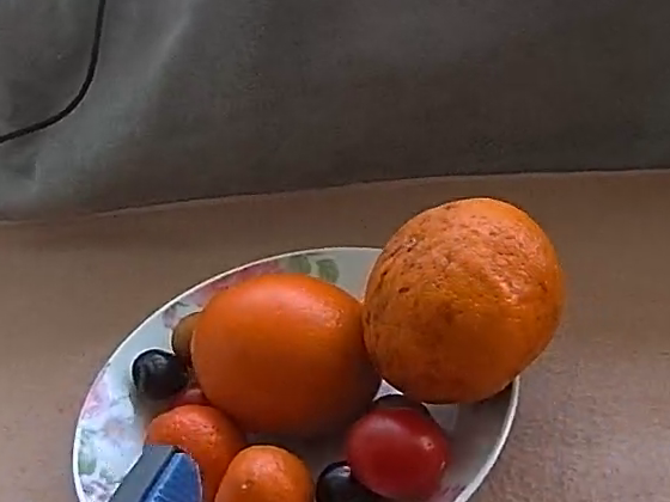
foreground pick, the flowered plate at (110, 433) vs the red cherry tomato at (395, 454): The red cherry tomato.
the orange at (469, 281) grasp width: 7.0 cm.
the red cherry tomato at (395, 454) measured width: 3.3 cm.
